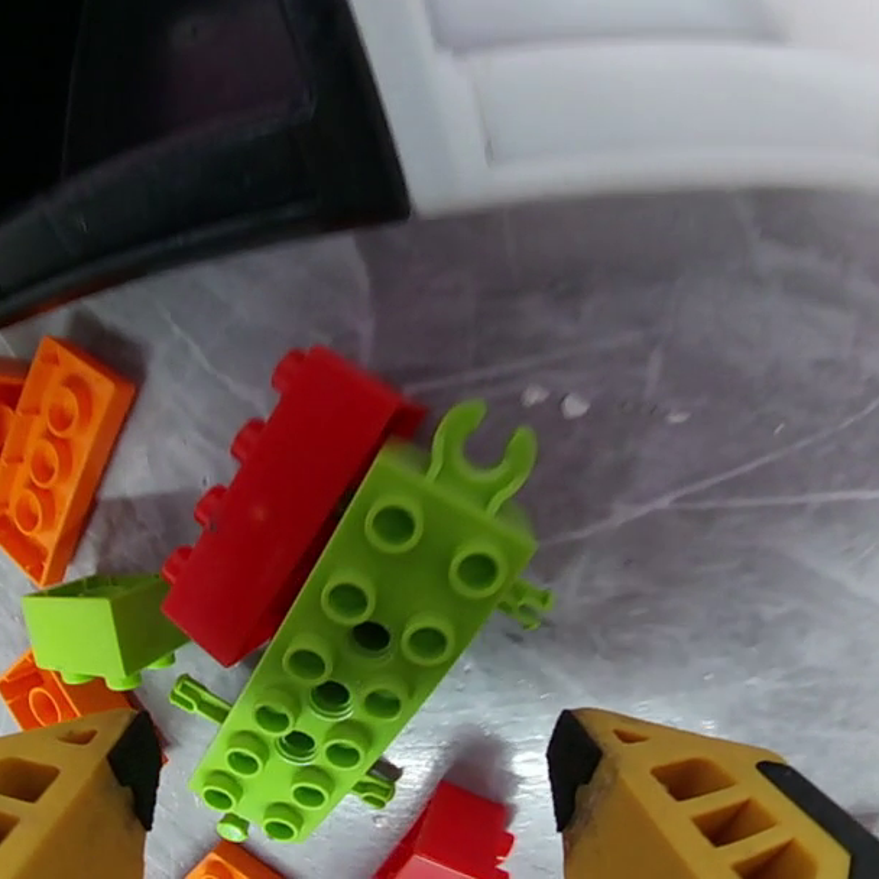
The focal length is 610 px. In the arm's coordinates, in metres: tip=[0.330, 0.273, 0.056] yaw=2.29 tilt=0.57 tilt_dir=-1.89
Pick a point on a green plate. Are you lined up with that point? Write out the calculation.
Green plate: pixel (378, 620)
Where the gripper would land: (387, 706)
Error right in the image ≈ -0.002 m
Error up in the image ≈ 0.018 m
Image right, in the arm's axes = (cos(yaw), sin(yaw)) = (cos(2.29), sin(2.29)) = (-0.659, 0.752)
Image up, in the arm's axes = (-sin(yaw), cos(yaw)) = (-0.752, -0.659)
Move = error right × image right + error up × image up = -0.002 × (-0.659, 0.752) + 0.018 × (-0.752, -0.659) = (-0.012, -0.013) m
New position = tip + move = (0.330, 0.273) + (-0.012, -0.013) = (0.318, 0.260) m
Length of the move = √((-0.012)² + (-0.013)²) = 0.018 m
Lined up (within 0.02 m)? 0.018 < 0.02, so yes
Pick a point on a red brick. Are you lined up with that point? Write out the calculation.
Red brick: pixel (275, 506)
Where the gripper would land: (387, 706)
Error right in the image ≈ -0.022 m
Error up in the image ≈ 0.038 m
Image right, in the arm's axes = (cos(yaw), sin(yaw)) = (cos(2.29), sin(2.29)) = (-0.659, 0.752)
Image up, in the arm's axes = (-sin(yaw), cos(yaw)) = (-0.752, -0.659)
Move = error right × image right + error up × image up = -0.022 × (-0.659, 0.752) + 0.038 × (-0.752, -0.659) = (-0.014, -0.042) m
New position = tip + move = (0.330, 0.273) + (-0.014, -0.042) = (0.316, 0.231) m
Length of the move = √((-0.014)² + (-0.042)²) = 0.044 m
Lined up (within 0.02 m)? 0.044 ≥ 0.02, so no
